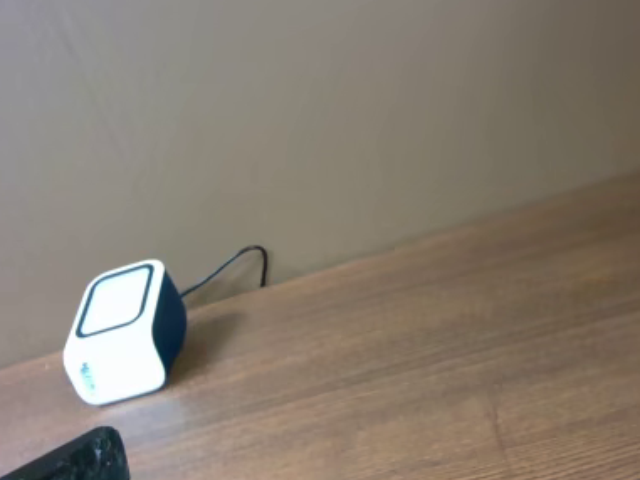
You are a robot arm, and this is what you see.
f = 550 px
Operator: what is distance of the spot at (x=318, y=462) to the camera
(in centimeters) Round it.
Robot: 36cm
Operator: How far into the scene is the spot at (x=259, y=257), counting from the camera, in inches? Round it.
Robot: 26in
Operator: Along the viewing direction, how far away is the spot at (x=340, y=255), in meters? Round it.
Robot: 0.65m
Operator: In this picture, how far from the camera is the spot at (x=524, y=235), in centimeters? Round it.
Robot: 54cm
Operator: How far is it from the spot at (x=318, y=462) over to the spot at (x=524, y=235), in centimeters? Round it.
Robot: 32cm
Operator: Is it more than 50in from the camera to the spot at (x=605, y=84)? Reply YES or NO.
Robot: NO
